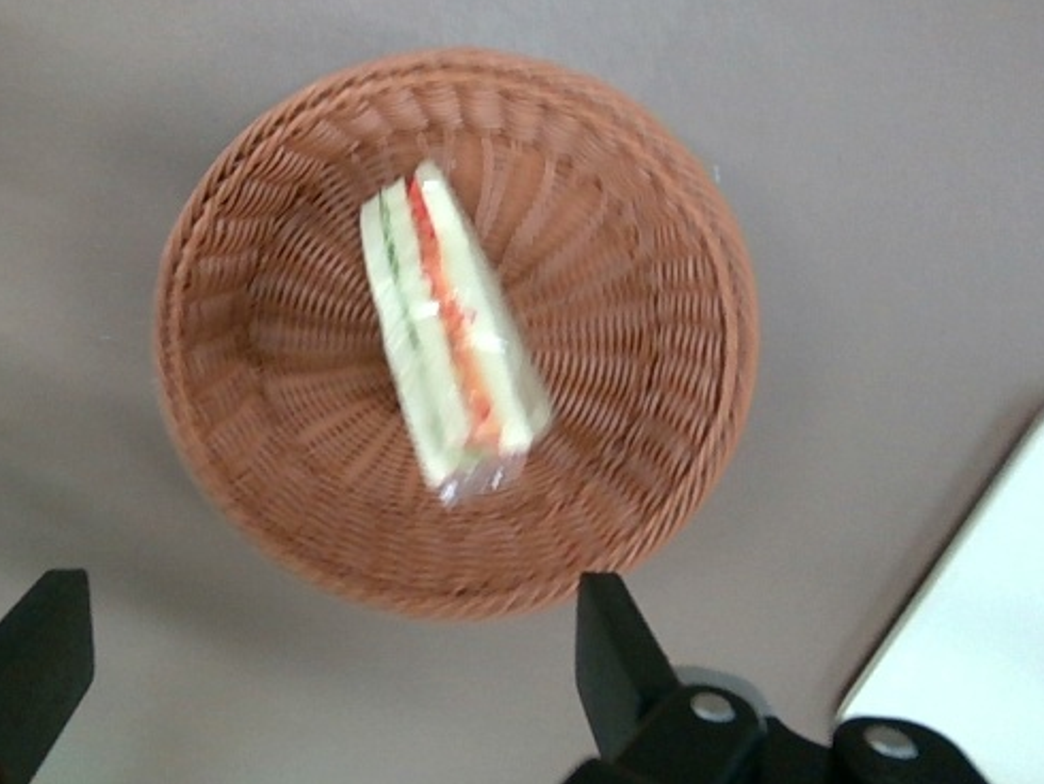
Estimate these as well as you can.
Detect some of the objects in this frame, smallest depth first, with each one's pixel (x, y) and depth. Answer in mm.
- wrapped sandwich: [474, 401]; 340 mm
- brown wicker basket: [627, 275]; 429 mm

